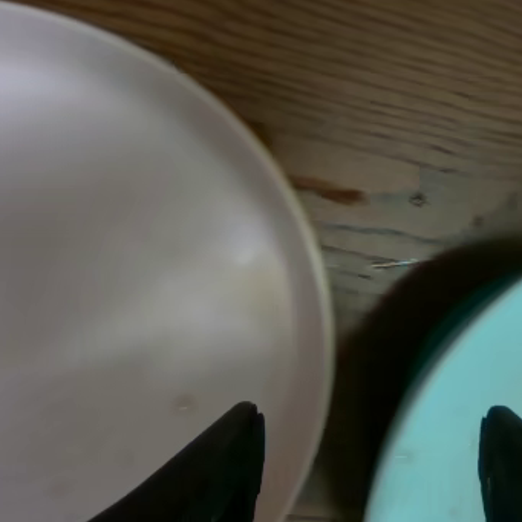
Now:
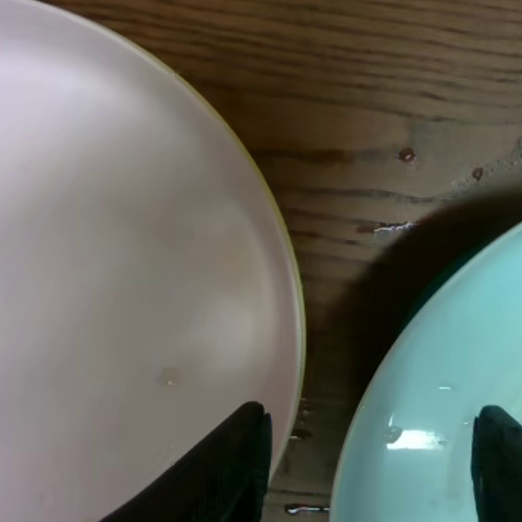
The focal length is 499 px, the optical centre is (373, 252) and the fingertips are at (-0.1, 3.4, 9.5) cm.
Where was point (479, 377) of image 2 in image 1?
[486, 399]
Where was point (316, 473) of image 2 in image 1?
[314, 497]
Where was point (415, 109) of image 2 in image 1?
[427, 160]
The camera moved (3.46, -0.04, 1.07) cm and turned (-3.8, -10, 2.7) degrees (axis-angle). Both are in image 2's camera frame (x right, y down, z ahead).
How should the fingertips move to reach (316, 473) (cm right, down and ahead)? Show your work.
In image 1: (314, 497)
Lens distortion: small
Without the rotation = (314, 497) rotated by (3.8, 10, -2.7) degrees = (412, 457)
Shift in x = 412 − 316 = 96 px
Pixels from centre = 412 − 373 = 39 px
Depth = (focal length × move right − pixels from centre × move ahead) / shift = (499 × 3.46 − 39 × 1.07) / 96 = (1726.54 − 41.73) / 96 = 1684.81 / 96 = 17.6 cm
Right of the camera = (x − centre x) × depth / focal length = (316 − 373) × 17.6 / 499 = -2.0 cm
Down from the camera = (y − centre y) × depth / focal length = (473 − 252) × 17.6 / 499 = 7.8 cm
From the fingertips = (right, down, depth) − fingertips = (-2.0, 7.8, 17.6) − (-0.1, 3.4, 9.5) = (-1.9, 4.4, 8.1) cm
Between the fingers? no
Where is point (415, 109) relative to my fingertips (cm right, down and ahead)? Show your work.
In image 1: (427, 160)
Lens distortion: small
Without the rotation = (427, 160) rotated by (3.8, 10, -2.7) degrees = (514, 117)
Shift in x = 514 − 415 = 99 px
Pixels from centre = 514 − 373 = 141 px
Depth = (focal length × move right − pixels from centre × move ahead) / shift = (499 × 3.46 − 141 × 1.07) / 99 = (1726.54 − 150.87) / 99 = 1575.67 / 99 = 15.9 cm
Right of the camera = (x − centre x) × depth / focal length = (415 − 373) × 15.9 / 499 = 1.3 cm
Down from the camera = (y − centre y) × depth / focal length = (109 − 252) × 15.9 / 499 = -4.6 cm
From the fingertips = (right, down, depth) − fingertips = (1.3, -4.6, 15.9) − (-0.1, 3.4, 9.5) = (1.4, -8.0, 6.4) cm
Between the fingers? no
